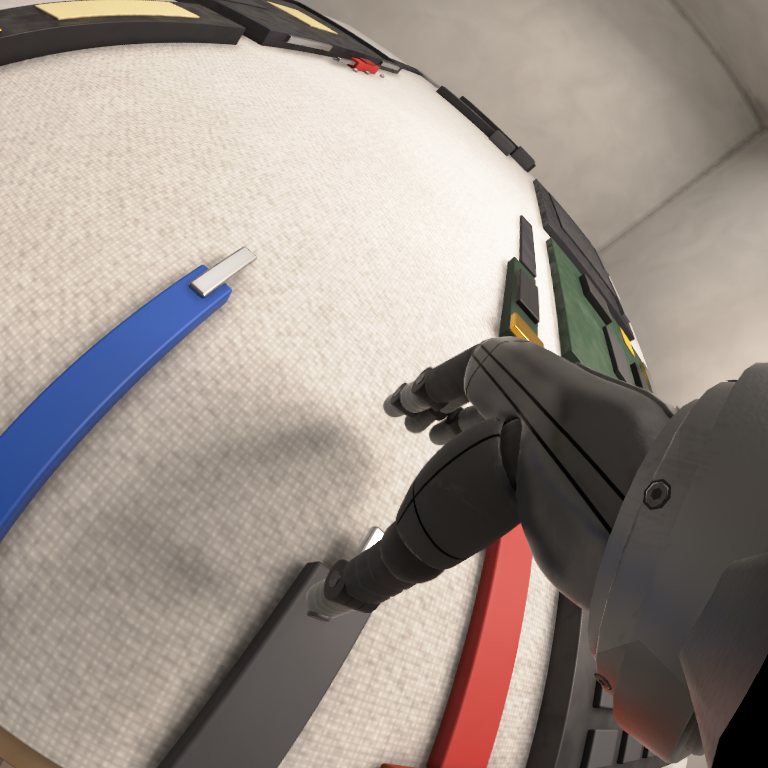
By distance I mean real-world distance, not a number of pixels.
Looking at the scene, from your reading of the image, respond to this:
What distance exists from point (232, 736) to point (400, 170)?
0.567 meters

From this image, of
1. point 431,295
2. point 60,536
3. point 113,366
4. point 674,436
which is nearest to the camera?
point 674,436

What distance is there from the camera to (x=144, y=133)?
0.207 metres

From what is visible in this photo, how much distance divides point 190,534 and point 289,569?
46mm

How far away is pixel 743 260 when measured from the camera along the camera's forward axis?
1.234 meters

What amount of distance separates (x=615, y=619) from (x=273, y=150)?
15.17 inches

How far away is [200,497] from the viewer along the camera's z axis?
140 millimetres

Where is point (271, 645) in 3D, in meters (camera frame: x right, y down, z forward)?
(-0.043, 0.099, 0.116)

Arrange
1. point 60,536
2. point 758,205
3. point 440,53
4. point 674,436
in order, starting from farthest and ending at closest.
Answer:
point 440,53
point 758,205
point 60,536
point 674,436

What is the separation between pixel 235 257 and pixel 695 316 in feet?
6.655

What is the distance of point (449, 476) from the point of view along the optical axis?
77mm

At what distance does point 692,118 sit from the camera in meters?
1.650

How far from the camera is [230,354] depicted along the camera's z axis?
0.595ft

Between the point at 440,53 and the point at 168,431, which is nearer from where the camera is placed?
the point at 168,431

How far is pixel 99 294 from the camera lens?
146 millimetres

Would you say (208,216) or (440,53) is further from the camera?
(440,53)

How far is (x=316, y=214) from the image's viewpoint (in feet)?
0.940

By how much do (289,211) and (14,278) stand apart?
0.202m

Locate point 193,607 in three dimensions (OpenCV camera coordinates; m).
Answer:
(-0.074, 0.087, 0.116)

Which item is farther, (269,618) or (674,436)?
(269,618)

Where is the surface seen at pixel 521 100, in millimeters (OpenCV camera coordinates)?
(1022, -2106, 2129)

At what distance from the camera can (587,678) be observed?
192 mm

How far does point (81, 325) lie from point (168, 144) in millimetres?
181
